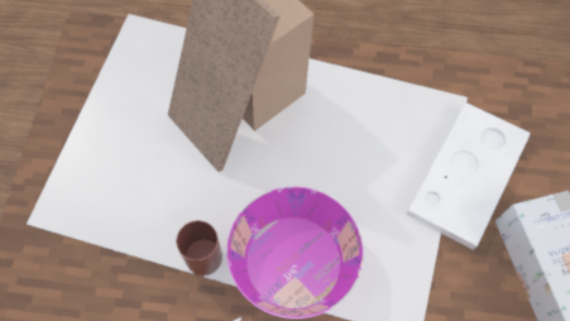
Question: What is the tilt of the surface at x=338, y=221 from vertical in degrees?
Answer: 21°

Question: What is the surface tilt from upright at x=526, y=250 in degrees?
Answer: 1°

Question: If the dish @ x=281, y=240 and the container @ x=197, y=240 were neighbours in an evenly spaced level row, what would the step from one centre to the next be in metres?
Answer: 0.096 m

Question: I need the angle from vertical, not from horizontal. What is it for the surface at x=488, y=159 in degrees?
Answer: 90°

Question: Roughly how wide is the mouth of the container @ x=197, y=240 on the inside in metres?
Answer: 0.039 m

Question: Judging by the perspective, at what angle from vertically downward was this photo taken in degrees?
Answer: 25°

